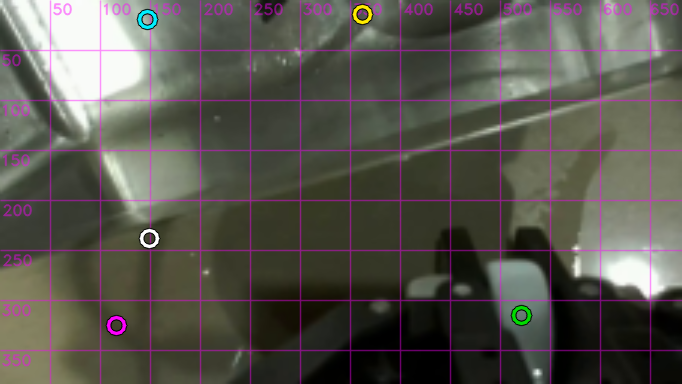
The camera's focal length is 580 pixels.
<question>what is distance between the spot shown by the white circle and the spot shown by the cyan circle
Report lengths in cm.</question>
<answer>roughly 20 centimeters</answer>
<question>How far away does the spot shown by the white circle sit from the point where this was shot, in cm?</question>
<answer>roughly 19 centimeters</answer>
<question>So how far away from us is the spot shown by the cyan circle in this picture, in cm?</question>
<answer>roughly 35 centimeters</answer>
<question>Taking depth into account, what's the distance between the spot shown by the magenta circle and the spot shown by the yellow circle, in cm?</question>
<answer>roughly 22 centimeters</answer>
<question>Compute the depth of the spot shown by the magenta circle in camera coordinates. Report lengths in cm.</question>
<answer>roughly 20 centimeters</answer>
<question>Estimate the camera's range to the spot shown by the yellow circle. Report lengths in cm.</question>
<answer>roughly 33 centimeters</answer>
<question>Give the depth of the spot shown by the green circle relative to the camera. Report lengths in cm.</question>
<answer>roughly 12 centimeters</answer>
